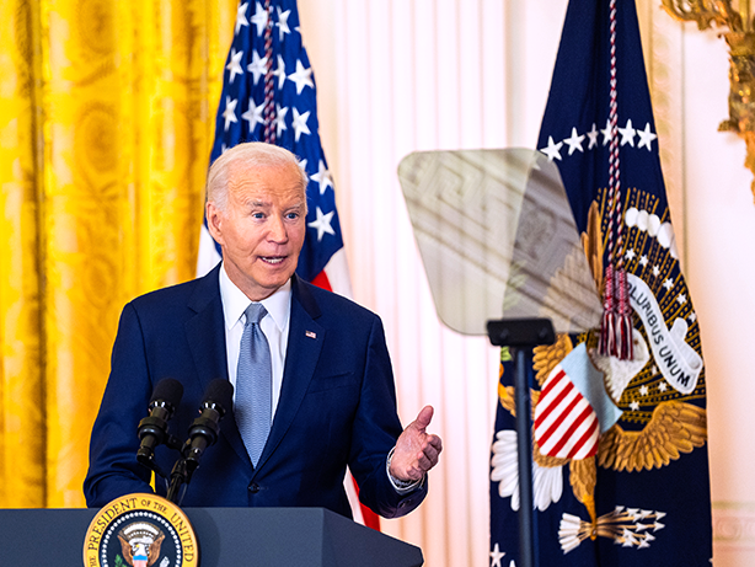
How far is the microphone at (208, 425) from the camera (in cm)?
424.8
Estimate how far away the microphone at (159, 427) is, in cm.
424.5
